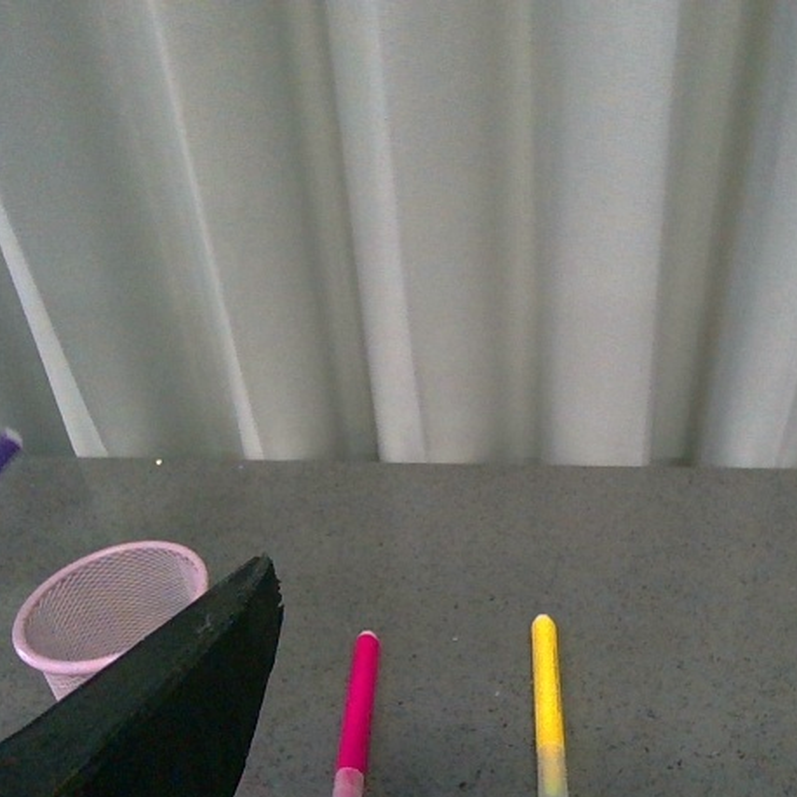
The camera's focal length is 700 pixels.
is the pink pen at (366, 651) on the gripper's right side no
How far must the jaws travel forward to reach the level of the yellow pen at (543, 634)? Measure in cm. 24.6 cm
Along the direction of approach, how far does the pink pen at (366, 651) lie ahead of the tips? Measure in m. 0.237 m
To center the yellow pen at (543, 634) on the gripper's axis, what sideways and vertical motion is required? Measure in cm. 2.2 cm to the right, then 27.3 cm down
